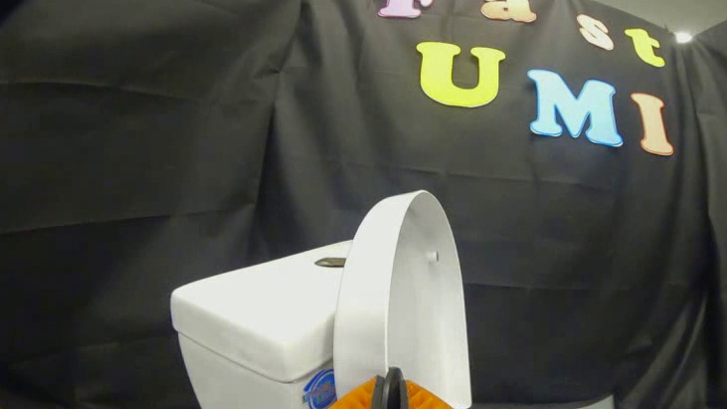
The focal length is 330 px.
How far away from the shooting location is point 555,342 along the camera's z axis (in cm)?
85.3

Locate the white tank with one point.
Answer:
(257,314)

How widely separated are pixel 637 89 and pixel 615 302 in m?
1.01

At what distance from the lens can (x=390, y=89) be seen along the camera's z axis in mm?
1096

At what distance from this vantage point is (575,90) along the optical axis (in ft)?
3.22

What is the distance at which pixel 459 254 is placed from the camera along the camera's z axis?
0.96 meters

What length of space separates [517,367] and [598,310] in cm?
36.4

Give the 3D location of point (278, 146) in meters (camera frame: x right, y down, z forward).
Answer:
(-0.280, -0.222, 1.041)

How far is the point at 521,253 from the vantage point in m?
0.93

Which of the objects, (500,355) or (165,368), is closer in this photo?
(165,368)

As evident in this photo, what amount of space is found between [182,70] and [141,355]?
2.913 ft

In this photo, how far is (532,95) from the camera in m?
1.01

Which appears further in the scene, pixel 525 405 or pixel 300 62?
pixel 300 62

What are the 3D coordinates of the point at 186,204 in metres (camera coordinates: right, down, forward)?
(-0.485, -0.016, 0.802)

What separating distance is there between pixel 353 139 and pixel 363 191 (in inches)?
8.05

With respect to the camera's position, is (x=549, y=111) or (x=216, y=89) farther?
(x=549, y=111)

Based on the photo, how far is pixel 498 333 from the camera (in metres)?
0.90

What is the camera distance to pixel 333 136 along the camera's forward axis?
3.518 ft
